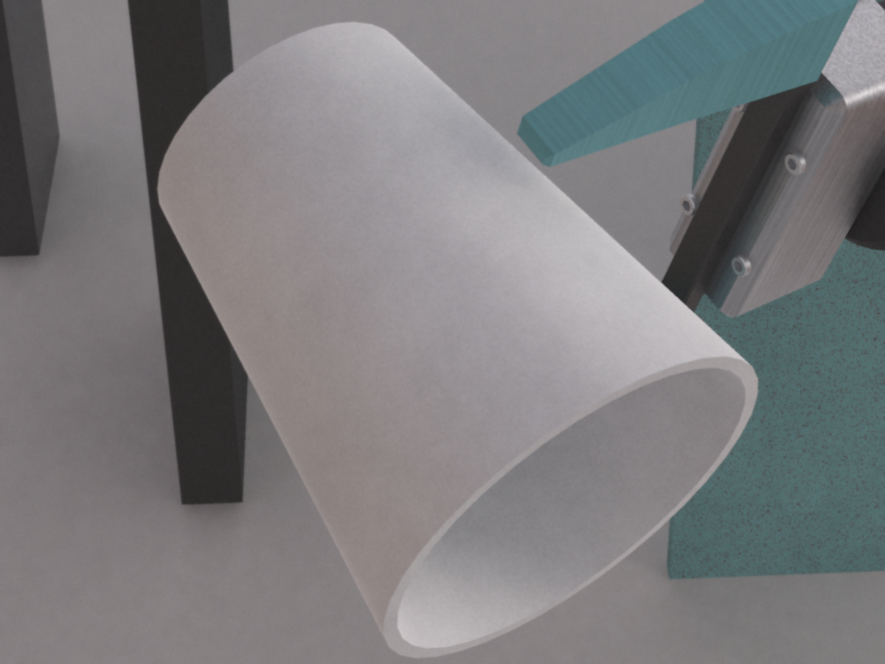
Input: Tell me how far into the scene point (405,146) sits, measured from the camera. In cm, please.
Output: ~41.8 cm
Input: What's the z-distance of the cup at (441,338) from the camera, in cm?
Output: ~39.4 cm
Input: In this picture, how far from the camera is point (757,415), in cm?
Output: ~187.1 cm
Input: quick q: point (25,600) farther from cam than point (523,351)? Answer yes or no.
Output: Yes
